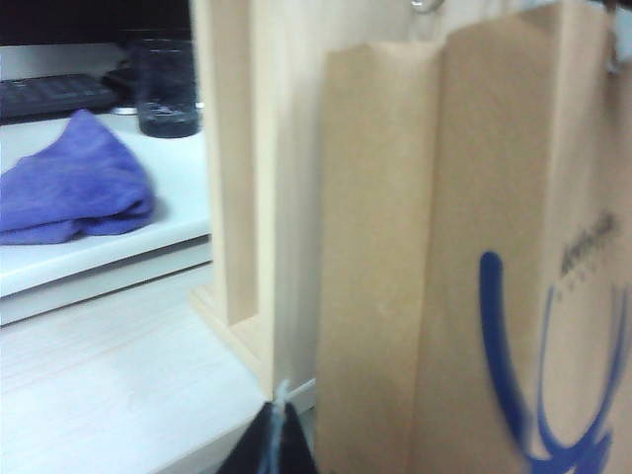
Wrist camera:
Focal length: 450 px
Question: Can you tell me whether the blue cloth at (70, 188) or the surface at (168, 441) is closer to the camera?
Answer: Looks like the surface at (168, 441).

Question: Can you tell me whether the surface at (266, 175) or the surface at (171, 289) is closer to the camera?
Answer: Looks like the surface at (266, 175).

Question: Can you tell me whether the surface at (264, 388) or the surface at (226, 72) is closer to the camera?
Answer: Looks like the surface at (226, 72).

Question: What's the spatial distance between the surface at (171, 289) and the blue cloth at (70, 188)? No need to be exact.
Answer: Looks like 0.11 m.

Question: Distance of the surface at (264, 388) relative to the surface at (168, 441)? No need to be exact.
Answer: Estimated: 0.06 m.

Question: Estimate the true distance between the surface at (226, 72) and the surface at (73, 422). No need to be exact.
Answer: Roughly 0.22 m in a straight line.

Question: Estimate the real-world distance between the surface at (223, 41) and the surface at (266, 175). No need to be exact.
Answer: About 0.08 m.

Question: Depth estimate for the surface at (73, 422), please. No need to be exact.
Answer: Estimated at 0.27 m.

